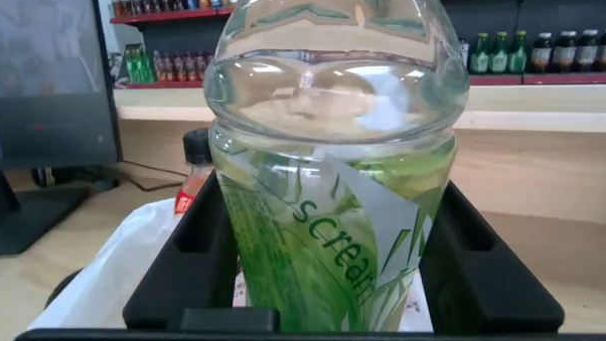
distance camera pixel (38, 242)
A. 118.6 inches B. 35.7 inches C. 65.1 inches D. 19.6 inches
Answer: D
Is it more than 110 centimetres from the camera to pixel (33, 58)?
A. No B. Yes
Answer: A
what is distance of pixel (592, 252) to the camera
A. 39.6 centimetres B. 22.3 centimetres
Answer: A
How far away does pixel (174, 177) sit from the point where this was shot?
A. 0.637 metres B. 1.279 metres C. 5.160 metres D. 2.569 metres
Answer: A
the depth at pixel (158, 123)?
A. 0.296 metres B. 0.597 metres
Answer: B
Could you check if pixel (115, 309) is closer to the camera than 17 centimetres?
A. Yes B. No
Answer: B
